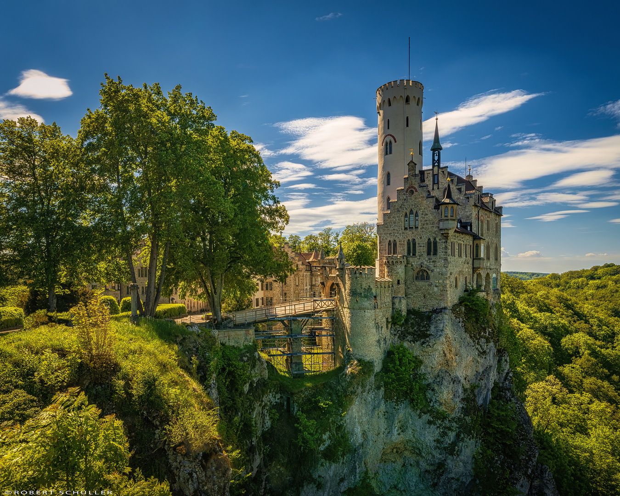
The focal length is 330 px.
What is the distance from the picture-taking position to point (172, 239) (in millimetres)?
22297

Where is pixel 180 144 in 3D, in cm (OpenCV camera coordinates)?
(-894, -711, 2288)

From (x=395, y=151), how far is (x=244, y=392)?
29.7m

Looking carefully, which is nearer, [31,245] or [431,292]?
[31,245]

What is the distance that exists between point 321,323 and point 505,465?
2199 cm

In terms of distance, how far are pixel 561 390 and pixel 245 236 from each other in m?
49.1

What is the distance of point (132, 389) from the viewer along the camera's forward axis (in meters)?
13.8

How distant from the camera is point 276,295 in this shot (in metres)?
51.7

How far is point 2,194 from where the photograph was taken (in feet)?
66.0

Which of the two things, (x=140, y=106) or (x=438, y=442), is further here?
(x=438, y=442)

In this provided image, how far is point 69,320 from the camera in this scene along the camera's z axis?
79.9 ft

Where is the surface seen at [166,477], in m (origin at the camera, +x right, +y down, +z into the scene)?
(-5.52, 8.84, 12.76)

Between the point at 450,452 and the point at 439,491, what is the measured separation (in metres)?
3.71

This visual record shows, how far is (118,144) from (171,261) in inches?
371

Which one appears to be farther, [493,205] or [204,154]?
[493,205]

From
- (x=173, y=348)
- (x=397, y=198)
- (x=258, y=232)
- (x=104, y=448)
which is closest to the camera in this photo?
(x=104, y=448)

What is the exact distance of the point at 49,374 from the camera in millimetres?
11984

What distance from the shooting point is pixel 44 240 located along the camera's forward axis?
20750 millimetres

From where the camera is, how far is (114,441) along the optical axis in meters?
9.21

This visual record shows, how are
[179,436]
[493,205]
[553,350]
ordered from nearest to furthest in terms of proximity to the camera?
[179,436]
[493,205]
[553,350]

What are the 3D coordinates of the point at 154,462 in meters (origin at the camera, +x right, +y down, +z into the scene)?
(-5.98, 8.26, 12.77)

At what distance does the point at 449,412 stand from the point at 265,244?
22.1 metres

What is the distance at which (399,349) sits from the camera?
30328 mm
